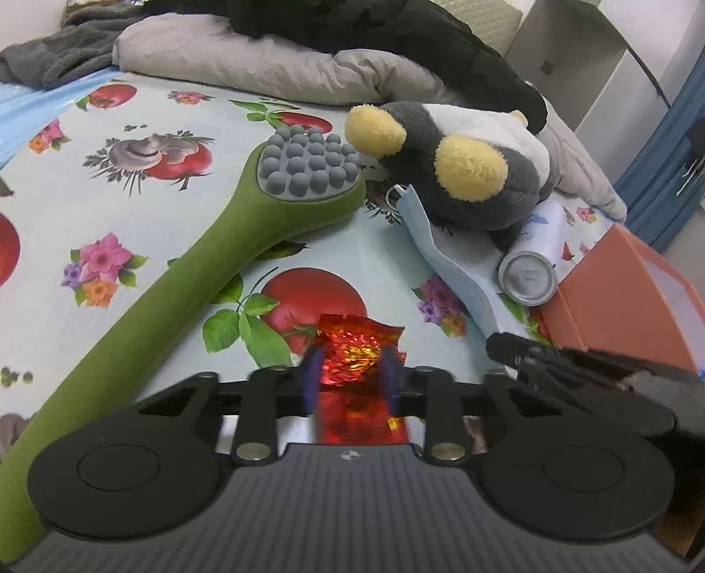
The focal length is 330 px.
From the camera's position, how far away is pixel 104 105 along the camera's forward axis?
25.5 centimetres

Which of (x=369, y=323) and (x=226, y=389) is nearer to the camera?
(x=226, y=389)

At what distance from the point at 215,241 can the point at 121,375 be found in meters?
0.095

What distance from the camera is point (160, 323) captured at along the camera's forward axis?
144 millimetres

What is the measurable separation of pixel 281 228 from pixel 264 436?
0.168 metres

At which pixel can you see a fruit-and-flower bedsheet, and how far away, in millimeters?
(131,194), 209 millimeters

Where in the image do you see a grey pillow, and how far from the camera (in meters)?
(247, 66), 0.365 meters

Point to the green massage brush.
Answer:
(185,273)

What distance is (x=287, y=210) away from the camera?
214 mm

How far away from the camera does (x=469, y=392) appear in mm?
90

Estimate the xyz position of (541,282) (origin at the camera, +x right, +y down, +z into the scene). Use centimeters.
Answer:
(17.5, 0.5, 26.8)

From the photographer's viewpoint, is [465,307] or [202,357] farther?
[465,307]

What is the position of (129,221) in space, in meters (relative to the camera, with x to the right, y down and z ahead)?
(-0.159, -0.040, 0.195)

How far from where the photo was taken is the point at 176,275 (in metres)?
0.160

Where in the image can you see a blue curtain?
[661, 176]

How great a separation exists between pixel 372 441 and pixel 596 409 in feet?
0.314

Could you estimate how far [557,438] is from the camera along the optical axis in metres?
0.055

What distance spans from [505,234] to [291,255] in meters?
0.230

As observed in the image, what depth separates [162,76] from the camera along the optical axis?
0.345 m

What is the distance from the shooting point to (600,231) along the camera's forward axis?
532 millimetres

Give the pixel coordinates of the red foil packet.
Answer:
(357,347)

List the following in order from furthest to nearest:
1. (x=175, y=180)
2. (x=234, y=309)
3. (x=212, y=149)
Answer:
(x=212, y=149), (x=175, y=180), (x=234, y=309)
